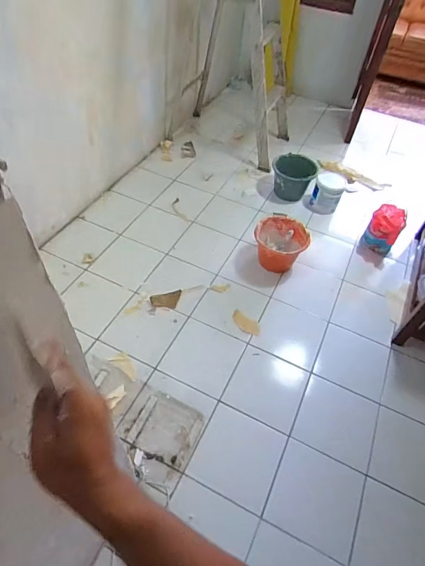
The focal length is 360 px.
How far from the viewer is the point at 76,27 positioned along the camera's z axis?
160.0 cm

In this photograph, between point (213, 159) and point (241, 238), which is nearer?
point (241, 238)

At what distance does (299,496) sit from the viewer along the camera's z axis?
1.321 metres

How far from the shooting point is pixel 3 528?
3.192ft

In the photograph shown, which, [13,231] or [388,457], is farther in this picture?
[388,457]

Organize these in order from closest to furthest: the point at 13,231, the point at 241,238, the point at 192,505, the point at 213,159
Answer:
the point at 13,231
the point at 192,505
the point at 241,238
the point at 213,159

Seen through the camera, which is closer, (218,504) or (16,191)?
(218,504)

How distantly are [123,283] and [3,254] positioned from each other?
147.7 cm

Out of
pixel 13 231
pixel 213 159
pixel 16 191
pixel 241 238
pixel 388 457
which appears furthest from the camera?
pixel 213 159

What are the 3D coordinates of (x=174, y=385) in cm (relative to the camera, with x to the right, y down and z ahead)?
(-15.8, 42.1, 150.4)

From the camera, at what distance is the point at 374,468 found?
138.3 cm

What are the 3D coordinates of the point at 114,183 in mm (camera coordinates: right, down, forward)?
(-608, -615, 2255)

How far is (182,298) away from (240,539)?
0.979 m

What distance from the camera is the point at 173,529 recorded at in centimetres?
33.5

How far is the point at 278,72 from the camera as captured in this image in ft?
7.736

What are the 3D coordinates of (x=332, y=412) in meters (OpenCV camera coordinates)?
(0.513, 0.556, 1.560)

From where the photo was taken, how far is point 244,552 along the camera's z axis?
3.817ft

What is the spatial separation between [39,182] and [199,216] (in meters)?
0.850

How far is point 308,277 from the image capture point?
7.196 feet

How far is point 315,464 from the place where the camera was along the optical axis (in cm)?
136.0

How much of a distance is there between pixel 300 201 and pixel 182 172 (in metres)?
0.784

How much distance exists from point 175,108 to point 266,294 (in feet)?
5.207

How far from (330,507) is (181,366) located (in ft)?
2.465
